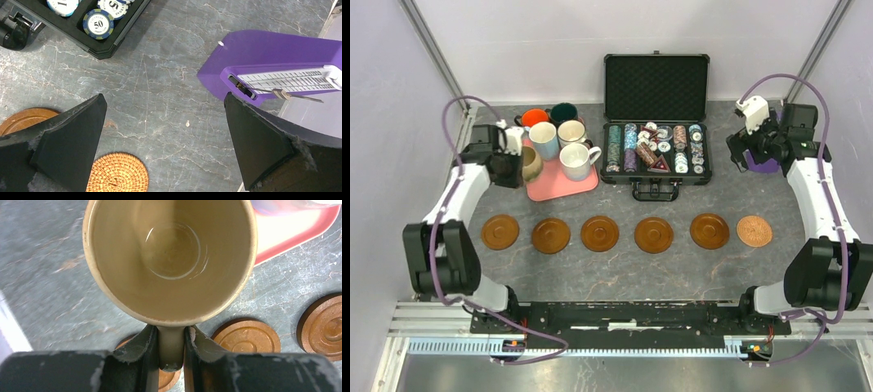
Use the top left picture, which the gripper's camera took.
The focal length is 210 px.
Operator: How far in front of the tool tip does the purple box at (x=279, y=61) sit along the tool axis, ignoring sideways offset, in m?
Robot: 0.069
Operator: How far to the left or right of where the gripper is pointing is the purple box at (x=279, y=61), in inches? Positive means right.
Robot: 4.7
